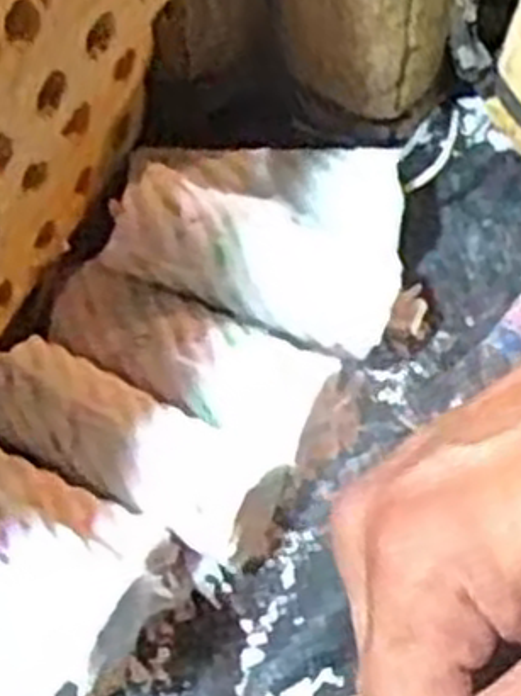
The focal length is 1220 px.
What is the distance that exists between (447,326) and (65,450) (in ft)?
0.667

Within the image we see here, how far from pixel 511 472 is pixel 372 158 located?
1.315ft

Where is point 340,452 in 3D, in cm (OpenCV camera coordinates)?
(3.8, 5.0, 58.3)

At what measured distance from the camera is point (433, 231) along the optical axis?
0.650 m

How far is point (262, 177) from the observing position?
23.90 inches

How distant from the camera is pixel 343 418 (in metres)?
0.596

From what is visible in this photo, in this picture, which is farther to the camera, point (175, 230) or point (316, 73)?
point (316, 73)

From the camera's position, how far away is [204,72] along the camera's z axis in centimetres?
65.7

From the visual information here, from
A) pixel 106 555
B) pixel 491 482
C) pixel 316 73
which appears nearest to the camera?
pixel 491 482

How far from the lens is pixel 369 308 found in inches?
23.03

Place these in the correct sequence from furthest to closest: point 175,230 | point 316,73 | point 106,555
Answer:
point 316,73
point 175,230
point 106,555

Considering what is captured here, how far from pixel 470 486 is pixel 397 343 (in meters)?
0.374

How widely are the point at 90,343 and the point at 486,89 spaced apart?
0.258 meters

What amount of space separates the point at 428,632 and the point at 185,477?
31.0 cm

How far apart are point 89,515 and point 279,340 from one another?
125 millimetres

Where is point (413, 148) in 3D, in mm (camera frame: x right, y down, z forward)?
(83, -107, 679)

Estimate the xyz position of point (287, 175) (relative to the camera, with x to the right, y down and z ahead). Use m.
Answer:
(0.013, -0.083, 0.609)

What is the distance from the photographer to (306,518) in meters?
0.568

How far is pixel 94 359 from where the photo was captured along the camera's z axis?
57.4 cm

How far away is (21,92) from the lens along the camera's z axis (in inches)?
18.72

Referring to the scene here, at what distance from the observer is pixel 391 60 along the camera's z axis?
2.077 feet
